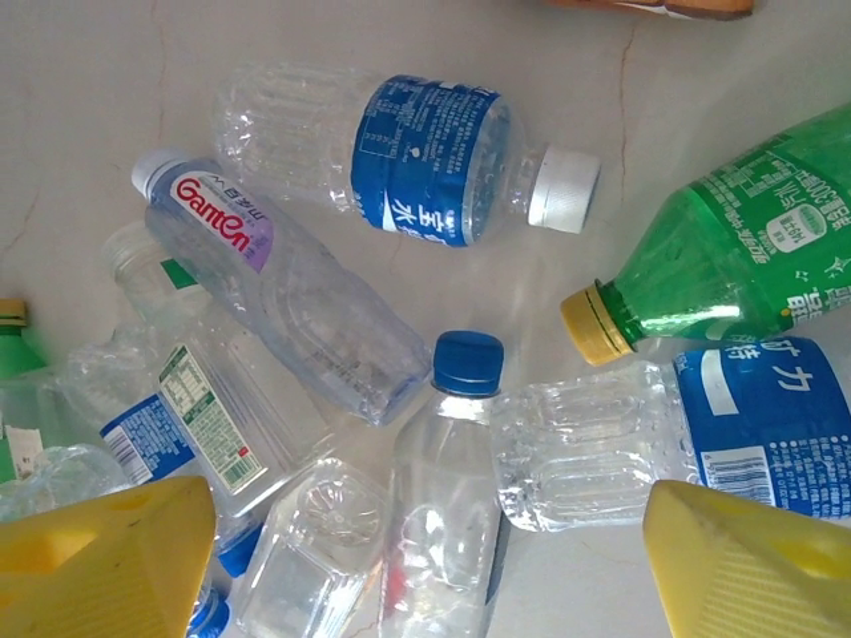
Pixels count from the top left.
- Per the end effector's camera, does it need to go up or down to point at the green bottle @ <742, 258>? Return JSON.
- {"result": "up"}
- How far is it, along the gripper's heading, from the fingertips to the yellow cap @ <592, 328> (millimeters)? No need to be exact. Return JSON.
- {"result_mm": 106}
- Determine whether the gripper is lined up with the yellow cap @ <592, 328> to a tolerance of 30 mm. Return JSON.
- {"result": false}
- L/R offset to the green bottle @ <742, 258> from the tips (millimeters)? No need to be exact. Return JSON. Use signs: + is right.
- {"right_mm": 98}
- gripper pushed 200 mm where it points... still short of the green bottle @ <742, 258>? Return JSON.
- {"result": false}
